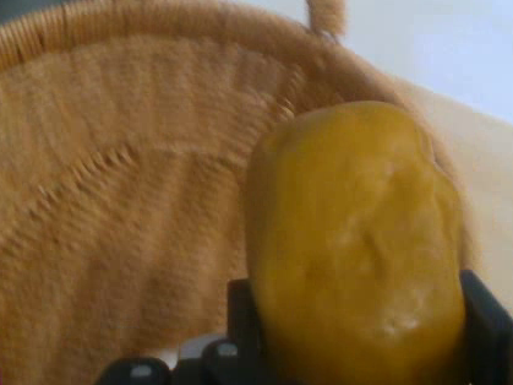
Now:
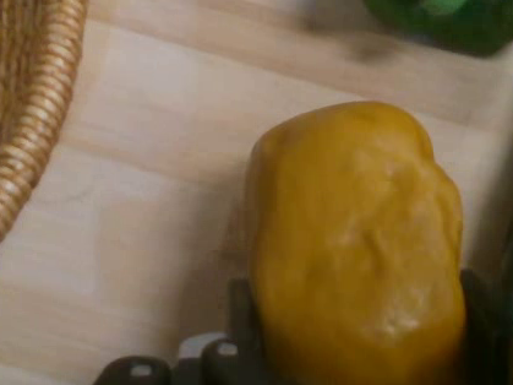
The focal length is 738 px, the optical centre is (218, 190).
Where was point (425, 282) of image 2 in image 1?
moved
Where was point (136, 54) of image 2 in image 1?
out of view
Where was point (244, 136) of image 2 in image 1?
out of view
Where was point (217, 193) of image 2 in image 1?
out of view
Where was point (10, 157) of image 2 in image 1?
out of view
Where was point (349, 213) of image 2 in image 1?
moved
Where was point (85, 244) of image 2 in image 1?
out of view
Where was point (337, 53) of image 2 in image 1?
out of view
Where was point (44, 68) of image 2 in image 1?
out of view
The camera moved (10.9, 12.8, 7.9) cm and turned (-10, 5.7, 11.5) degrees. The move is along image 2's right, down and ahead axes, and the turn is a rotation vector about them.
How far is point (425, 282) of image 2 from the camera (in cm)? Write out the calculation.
In image 1: it moved, so can't triangulate
Estimated depth ~ 15.4 cm
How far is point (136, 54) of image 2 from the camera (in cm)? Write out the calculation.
In image 1: out of view, so can't triangulate
Estimated depth ~ 25.9 cm
